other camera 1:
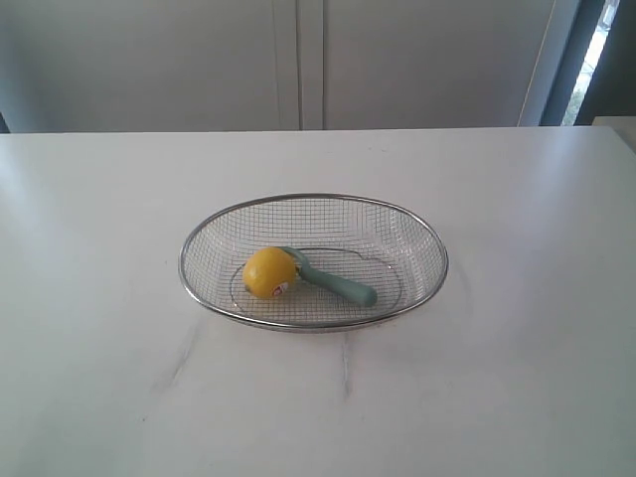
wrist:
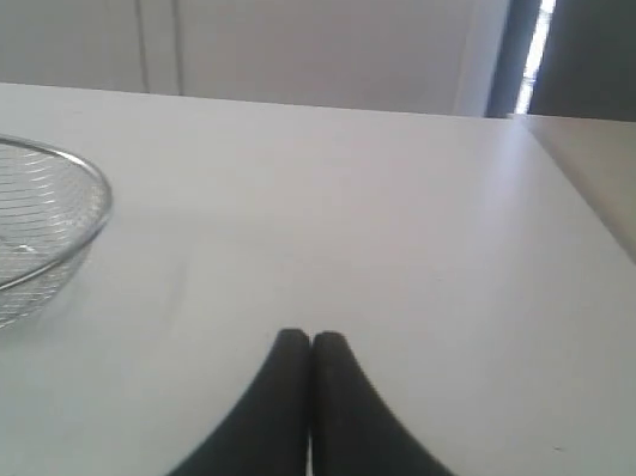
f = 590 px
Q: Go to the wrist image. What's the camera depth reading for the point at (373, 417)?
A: 8.3 centimeters
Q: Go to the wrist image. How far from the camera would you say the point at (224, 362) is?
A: 33.5 centimeters
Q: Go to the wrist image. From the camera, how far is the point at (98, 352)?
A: 33.9 centimeters
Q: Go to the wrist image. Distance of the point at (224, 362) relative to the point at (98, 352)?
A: 7.3 centimeters
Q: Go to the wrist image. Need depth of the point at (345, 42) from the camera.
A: 96.1 centimeters
